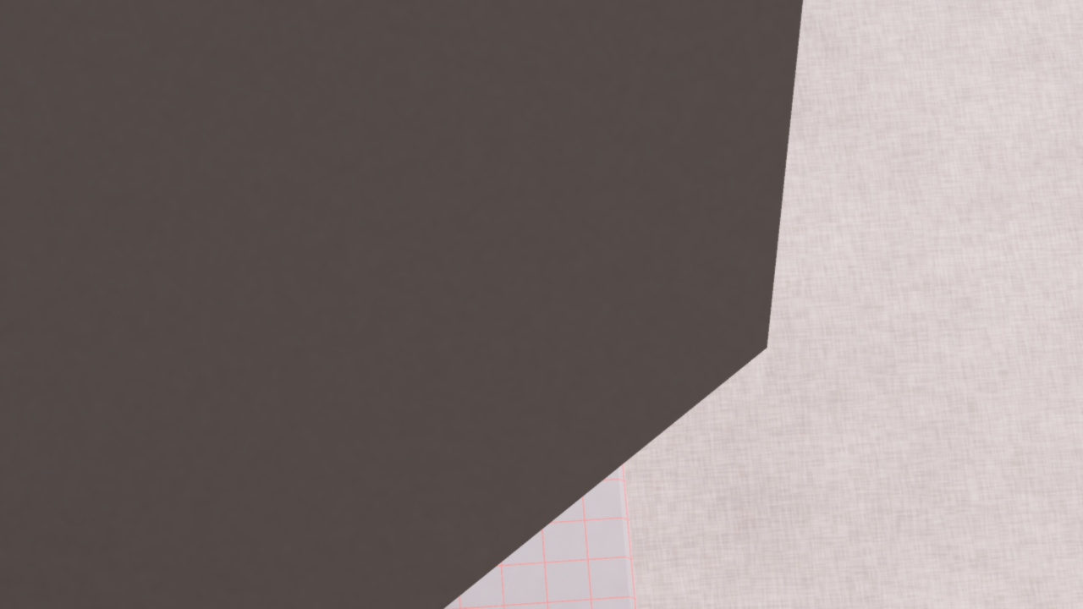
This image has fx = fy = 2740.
1. Depth reading at the spot at 923,198 (meters)?
1.64
2. Estimate how far from the lens the spot at 788,197 is. In meters, please.
1.64
3. In terms of distance to the camera, which is greater: the spot at 981,263 or the spot at 596,496?
spot at 981,263
4. Estimate the camera's range to the spot at 894,66. In meters, please.
1.69
